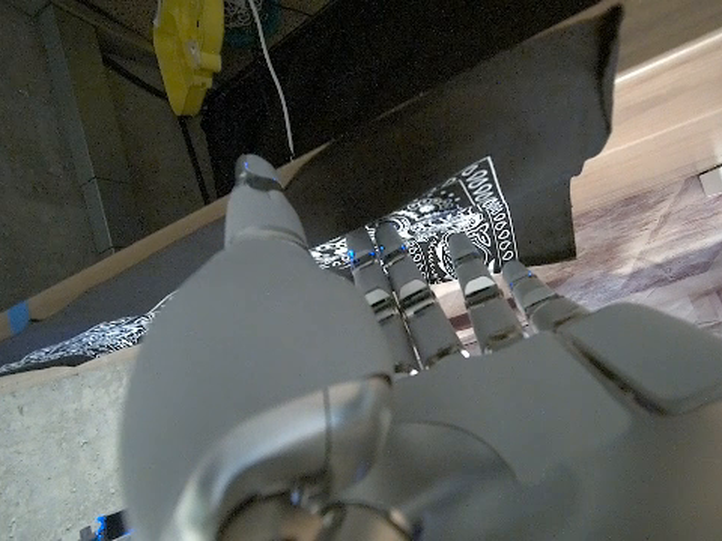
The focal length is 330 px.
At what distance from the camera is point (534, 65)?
0.340 feet

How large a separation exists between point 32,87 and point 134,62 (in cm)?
31.7

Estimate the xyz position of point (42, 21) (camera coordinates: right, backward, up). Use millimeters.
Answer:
(-769, -919, 559)

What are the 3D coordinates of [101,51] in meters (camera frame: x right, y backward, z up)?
(-0.720, -1.036, 0.564)

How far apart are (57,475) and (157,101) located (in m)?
0.952

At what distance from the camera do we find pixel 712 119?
18.5 cm

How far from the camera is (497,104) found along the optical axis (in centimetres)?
11.4

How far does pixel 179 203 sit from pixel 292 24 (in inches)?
23.46

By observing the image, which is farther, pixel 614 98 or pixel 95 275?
pixel 95 275

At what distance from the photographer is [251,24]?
3.317 feet

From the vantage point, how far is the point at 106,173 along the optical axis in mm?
906

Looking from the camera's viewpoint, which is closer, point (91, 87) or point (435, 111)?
point (435, 111)

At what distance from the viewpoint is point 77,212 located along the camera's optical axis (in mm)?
865

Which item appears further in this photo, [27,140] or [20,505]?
[27,140]

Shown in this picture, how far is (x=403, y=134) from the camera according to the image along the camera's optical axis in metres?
0.120

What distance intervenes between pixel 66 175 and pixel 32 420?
501 millimetres

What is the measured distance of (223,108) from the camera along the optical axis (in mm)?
1136

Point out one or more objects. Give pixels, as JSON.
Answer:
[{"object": "bandana", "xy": [477, 196]}]
